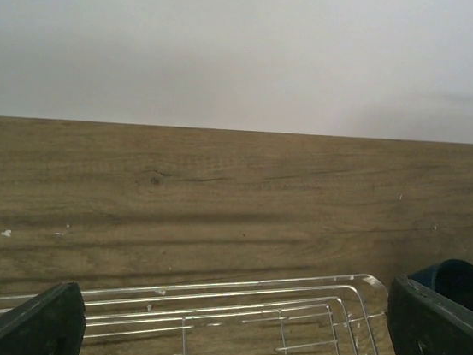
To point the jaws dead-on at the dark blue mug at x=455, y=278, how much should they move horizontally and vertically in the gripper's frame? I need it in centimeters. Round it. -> right 27 cm and down 21 cm
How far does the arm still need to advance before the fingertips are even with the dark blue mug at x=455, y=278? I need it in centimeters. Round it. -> 25 cm
